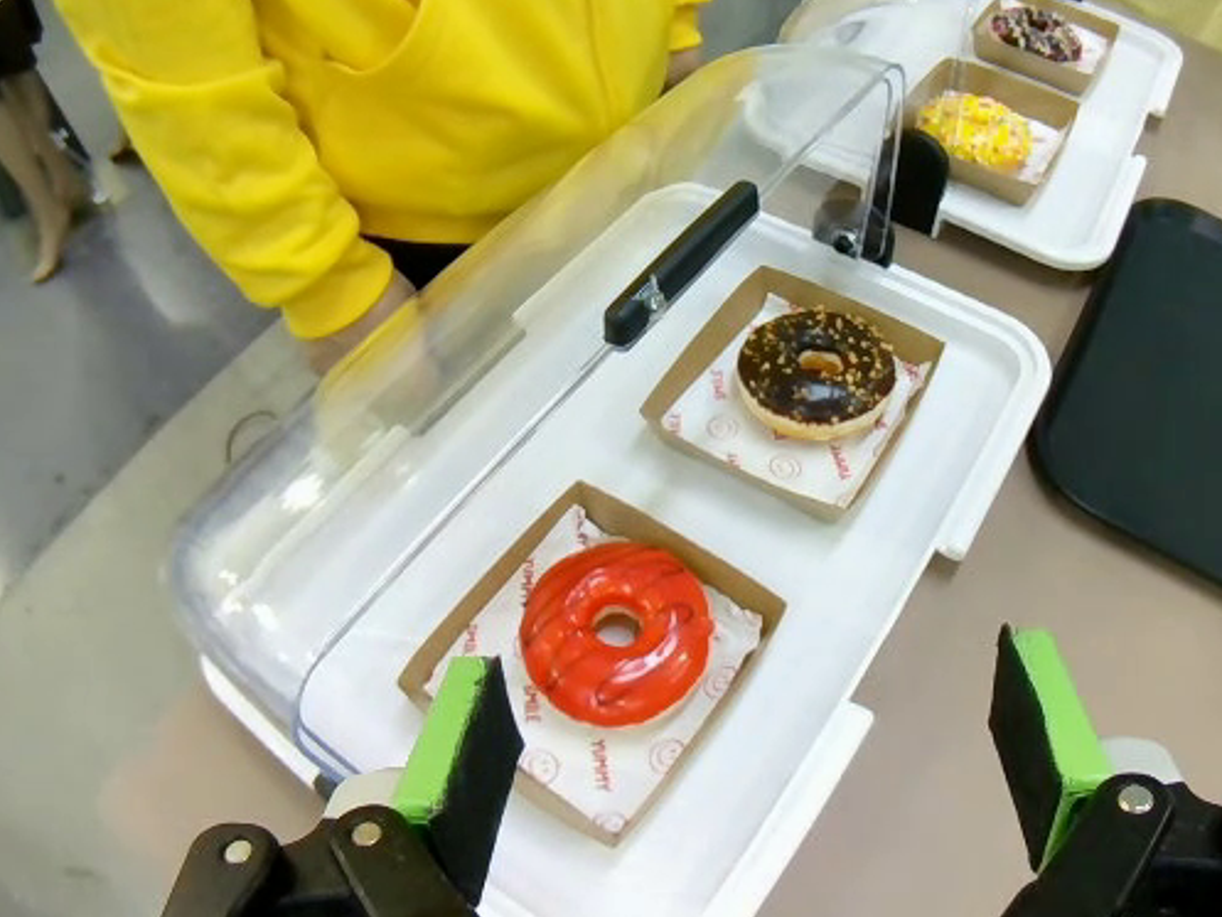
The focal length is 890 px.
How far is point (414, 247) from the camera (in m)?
0.655
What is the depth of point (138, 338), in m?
1.859
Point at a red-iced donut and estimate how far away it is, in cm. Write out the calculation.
Location: (603, 682)
Opposite edges: (523, 657), (707, 612)
Size in the image = √((707 - 523)² + (657 - 612)²) = 189 px
True size ≈ 8.9 cm
Depth = focal length · true size / size in the image = 890 · 8.9 / 189 = 41.9 cm
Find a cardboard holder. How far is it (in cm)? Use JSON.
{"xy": [915, 345], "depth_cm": 53.9}
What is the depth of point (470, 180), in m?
0.592
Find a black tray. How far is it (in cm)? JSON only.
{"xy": [1215, 419], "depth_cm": 52.8}
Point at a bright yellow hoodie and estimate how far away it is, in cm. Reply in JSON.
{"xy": [370, 11], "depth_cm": 47.5}
